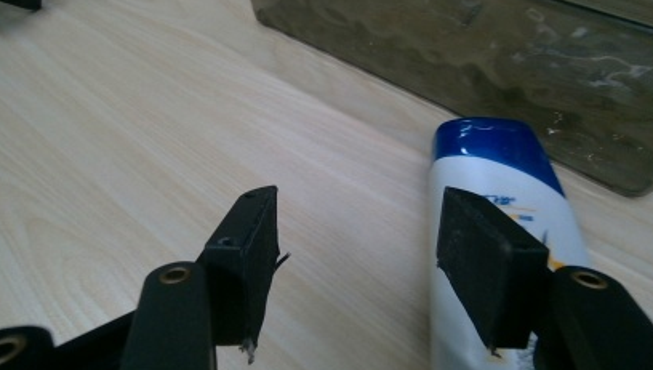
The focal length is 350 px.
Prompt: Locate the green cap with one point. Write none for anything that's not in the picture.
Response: none

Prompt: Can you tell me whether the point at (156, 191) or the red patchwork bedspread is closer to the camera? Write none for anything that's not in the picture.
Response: none

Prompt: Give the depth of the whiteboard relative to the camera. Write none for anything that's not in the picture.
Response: none

Prompt: Point to the blue cap. Write none for anything that's not in the picture.
Response: (493, 138)

Prompt: Guess how far the point at (108, 209) is from the lens.
Response: 191 mm

Prompt: How far apart are the point at (47, 314) and the bottle at (498, 178) in real space, point to point? Write none for anything that's not in the picture.
Response: 215 mm

